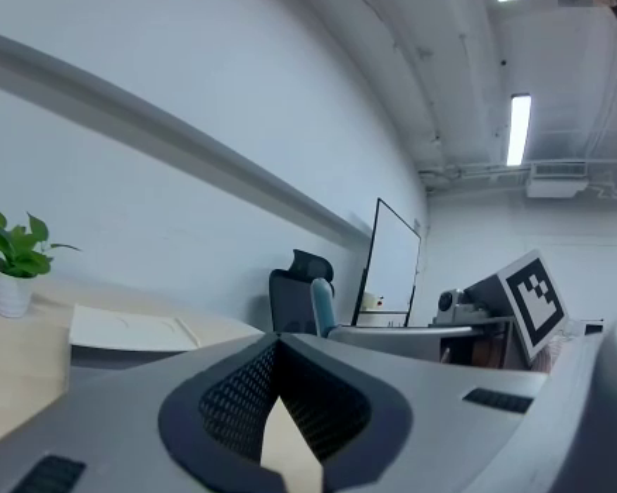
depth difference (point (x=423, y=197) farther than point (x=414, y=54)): 2.0m
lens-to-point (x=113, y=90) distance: 0.5m
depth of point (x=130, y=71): 0.5m
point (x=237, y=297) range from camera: 1.1m
